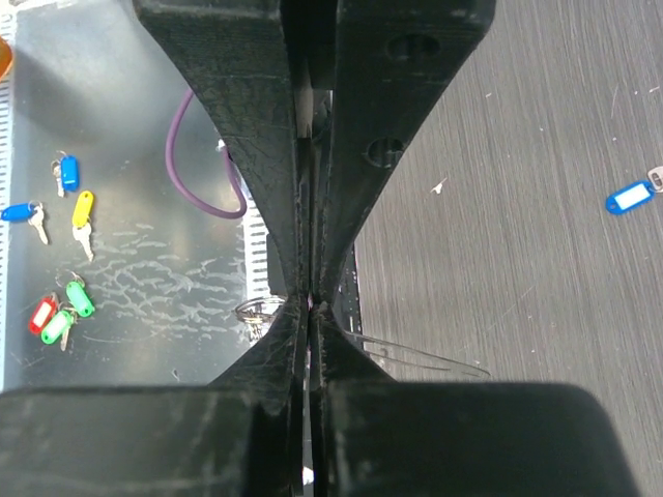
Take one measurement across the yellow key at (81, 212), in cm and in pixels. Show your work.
Physical size ≈ 4.8 cm
Edges: (79, 226), (86, 191)
Apparent size = sqrt((86 - 79)^2 + (226 - 191)^2) = 36 px
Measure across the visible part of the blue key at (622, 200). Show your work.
Physical size ≈ 5.1 cm
Edges: (606, 209), (652, 186)
Apparent size = sqrt((652 - 606)^2 + (209 - 186)^2) = 51 px
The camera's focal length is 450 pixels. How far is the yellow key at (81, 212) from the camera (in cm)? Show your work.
Distance from the camera = focal length * physical size / apparent size = 450 * 4.8 / 36 = 60.0 cm
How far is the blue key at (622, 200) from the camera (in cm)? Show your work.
Distance from the camera = focal length * physical size / apparent size = 450 * 5.1 / 51 = 45.0 cm
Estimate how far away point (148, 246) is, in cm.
55.5
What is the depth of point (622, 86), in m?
0.475
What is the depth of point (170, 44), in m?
0.070
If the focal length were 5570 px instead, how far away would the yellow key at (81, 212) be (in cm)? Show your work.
Distance from the camera = focal length * physical size / apparent size = 5570 * 4.8 / 36 = 742.7 cm
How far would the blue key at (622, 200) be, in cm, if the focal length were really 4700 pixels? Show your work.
Distance from the camera = focal length * physical size / apparent size = 4700 * 5.1 / 51 = 470.0 cm
